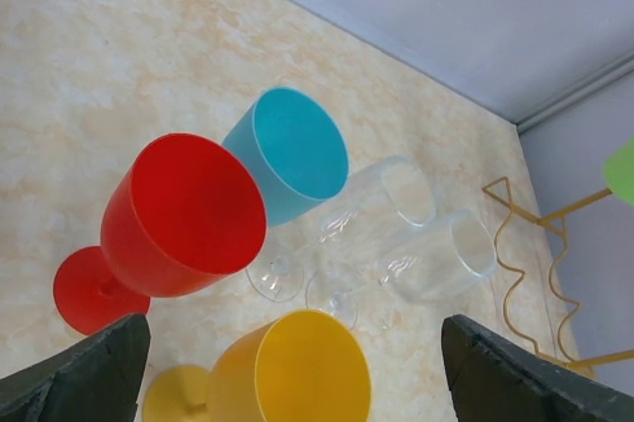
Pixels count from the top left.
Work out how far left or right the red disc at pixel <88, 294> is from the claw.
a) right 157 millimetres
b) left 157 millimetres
b
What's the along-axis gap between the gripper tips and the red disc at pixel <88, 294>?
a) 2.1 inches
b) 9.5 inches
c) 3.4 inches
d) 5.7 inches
d
